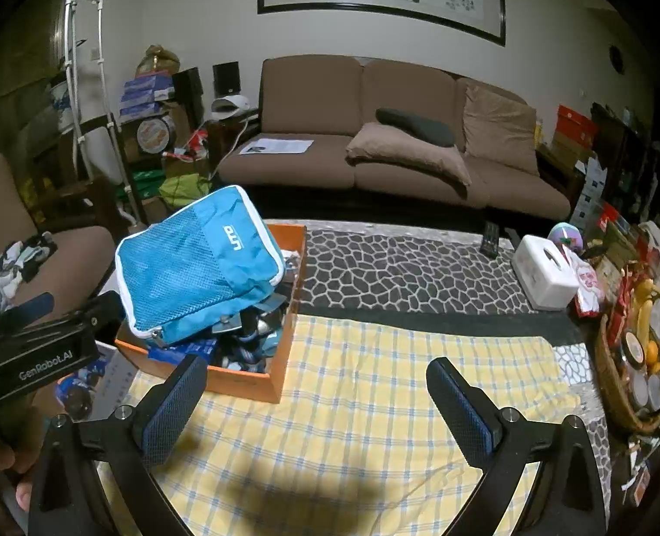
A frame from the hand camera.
Question: What's the distance from my viewpoint to the spot at (406, 214)?
A: 300 millimetres
B: 1126 millimetres
C: 582 millimetres
Answer: B: 1126 millimetres

Question: Which is farther from the spot the photo was taken from, the spot at (377, 330) or the spot at (302, 407)?
A: the spot at (377, 330)
B: the spot at (302, 407)
Answer: A: the spot at (377, 330)

Question: The spot at (280, 85) — depth?
A: 2830 millimetres
B: 617 millimetres
C: 1322 millimetres
Answer: C: 1322 millimetres

Question: which is deeper the spot at (292, 296) or the spot at (419, 216)
A: the spot at (419, 216)
B: the spot at (292, 296)
Answer: A: the spot at (419, 216)

Question: Along the viewing direction, how far away is the spot at (203, 80)?
A: 2263 millimetres
B: 1330 millimetres
C: 459 millimetres
D: 782 millimetres
Answer: B: 1330 millimetres

Question: Estimate the true distance between the spot at (377, 330) and the spot at (203, 80).
A: 928 millimetres
B: 3843 millimetres
C: 1889 millimetres
Answer: C: 1889 millimetres

Question: what is distance between the spot at (280, 85) and the spot at (302, 407)
A: 1117 millimetres
B: 1653 millimetres
Answer: B: 1653 millimetres

